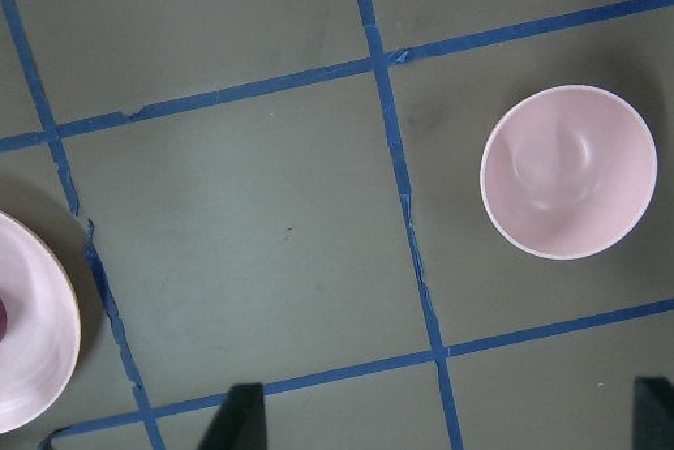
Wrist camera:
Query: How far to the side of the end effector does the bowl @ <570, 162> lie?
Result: 4.4 in to the right.
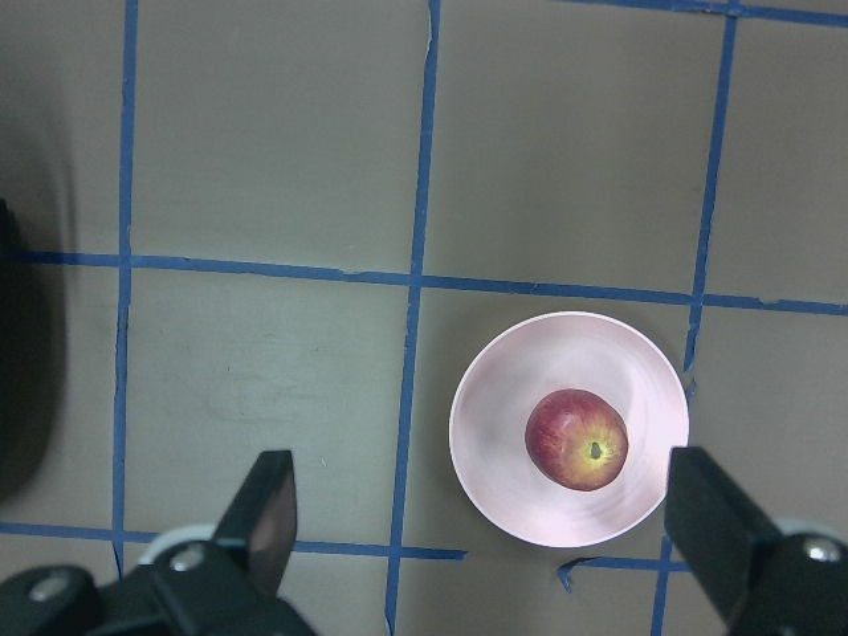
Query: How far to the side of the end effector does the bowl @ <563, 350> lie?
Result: 3.5 in to the right.
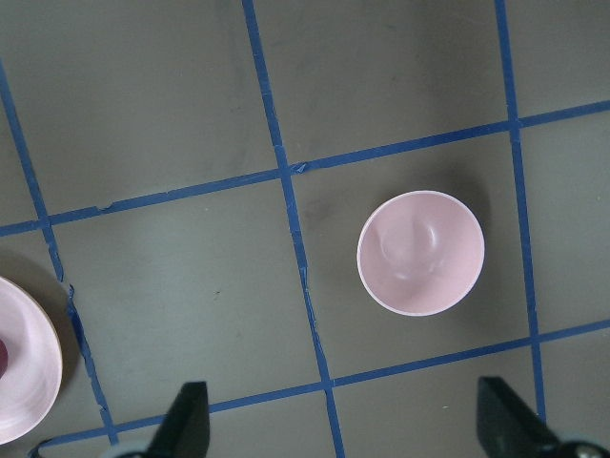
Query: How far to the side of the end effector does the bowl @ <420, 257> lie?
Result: 4.1 in to the right.
